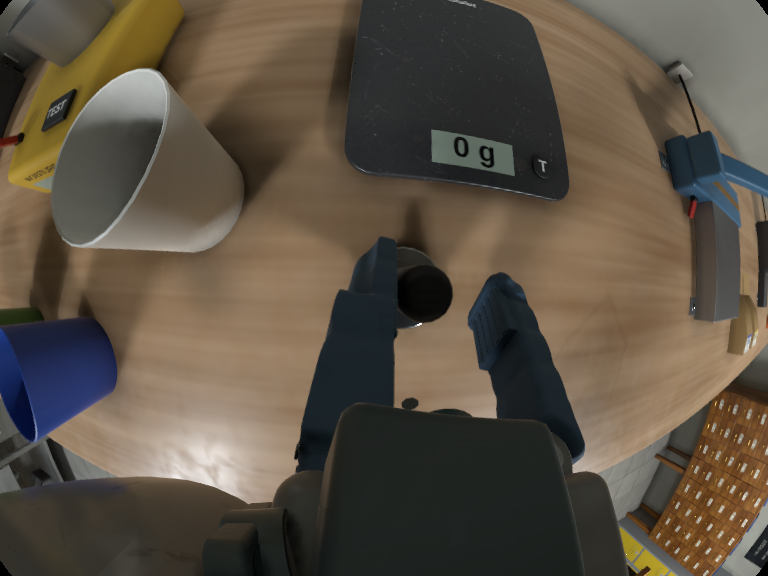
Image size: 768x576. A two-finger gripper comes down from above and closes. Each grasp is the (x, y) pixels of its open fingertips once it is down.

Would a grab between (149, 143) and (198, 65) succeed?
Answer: Yes

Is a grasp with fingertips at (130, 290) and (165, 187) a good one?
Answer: No

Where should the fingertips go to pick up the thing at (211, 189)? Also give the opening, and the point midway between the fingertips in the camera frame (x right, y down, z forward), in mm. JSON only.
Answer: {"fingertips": [[132, 270], [210, 99]], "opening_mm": 90, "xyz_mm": [-102, -50, 97]}

